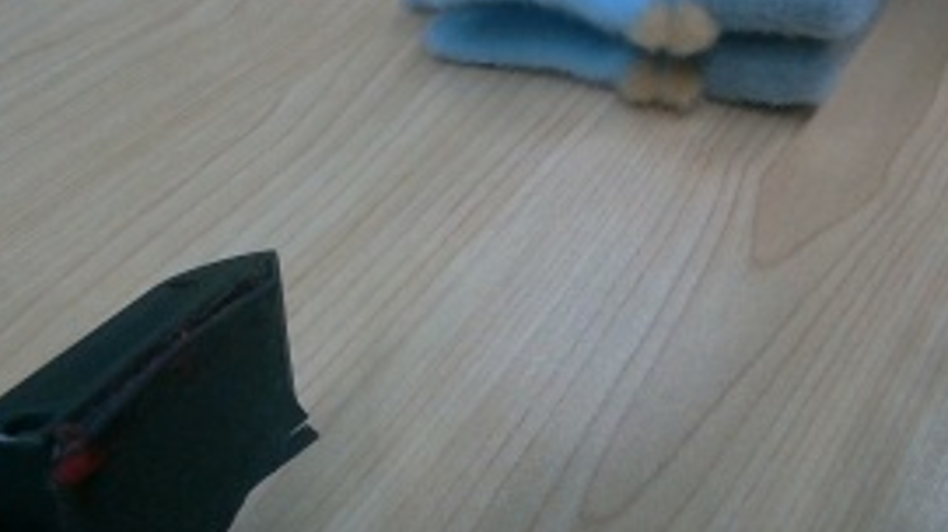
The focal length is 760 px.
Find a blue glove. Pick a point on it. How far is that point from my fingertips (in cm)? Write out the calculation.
Where the fingertips would meet: pixel (648, 310), depth ≈ 11.4 cm
Blue glove: pixel (757, 71), depth ≈ 16.7 cm
Forward = object depth - fingertip depth = 16.7 - 11.4 = 5.3 cm
Right of the fingertips ≈ 2.8 cm
Down from the fingertips ≈ -4.9 cm
Straight-line distance = √(forward² + right² + down²) = √(5.3² + 2.8² + (-4.9)²) = 7.7 cm
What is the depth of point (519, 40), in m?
0.19
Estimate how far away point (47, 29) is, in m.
0.23
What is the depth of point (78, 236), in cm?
17.2
